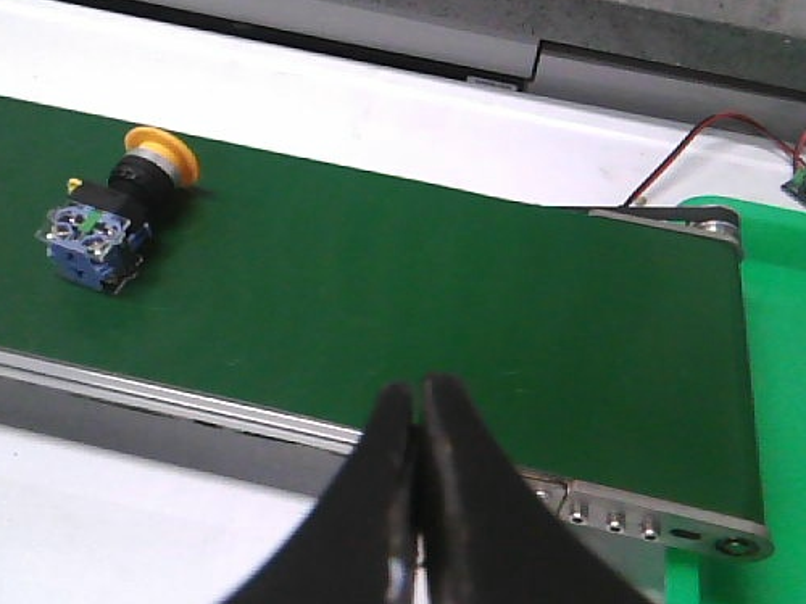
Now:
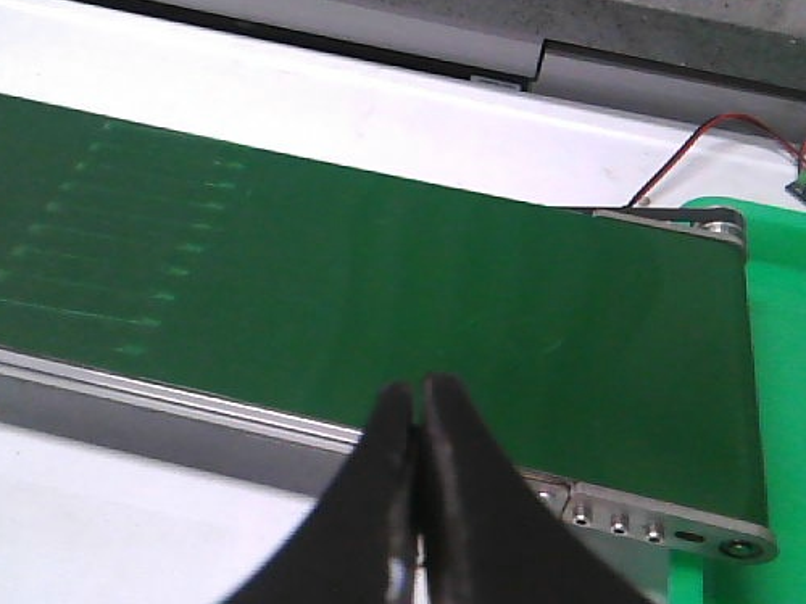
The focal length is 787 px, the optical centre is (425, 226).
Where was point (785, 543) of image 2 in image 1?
[781, 541]
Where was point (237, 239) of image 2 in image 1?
[234, 239]
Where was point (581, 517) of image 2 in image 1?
[577, 515]
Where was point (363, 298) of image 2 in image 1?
[360, 298]
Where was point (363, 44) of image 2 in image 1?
[360, 45]
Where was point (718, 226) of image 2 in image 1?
[713, 225]
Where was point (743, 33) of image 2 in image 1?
[739, 32]
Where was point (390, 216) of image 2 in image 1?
[387, 216]
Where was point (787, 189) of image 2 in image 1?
[783, 188]
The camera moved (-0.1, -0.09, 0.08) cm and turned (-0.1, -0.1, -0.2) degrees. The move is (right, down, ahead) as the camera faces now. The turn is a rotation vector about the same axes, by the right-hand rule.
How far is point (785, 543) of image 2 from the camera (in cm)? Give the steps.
Match in image 1: (781, 541)
Lens distortion: small
Corrected for the turn = (781, 541) rotated by (0.1, 0.1, 0.2) degrees = (781, 541)
Parallax in x = 781 - 785 = -4 px, too small to triangulate
Depth ≈ 35.3 cm
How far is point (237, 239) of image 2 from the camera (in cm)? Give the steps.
Match in image 1: (234, 239)
Lens distortion: small
Corrected for the turn = (234, 239) rotated by (0.1, 0.1, 0.2) degrees = (235, 237)
Parallax in x = 235 - 237 = -2 px, too small to triangulate
Depth ≈ 37.5 cm
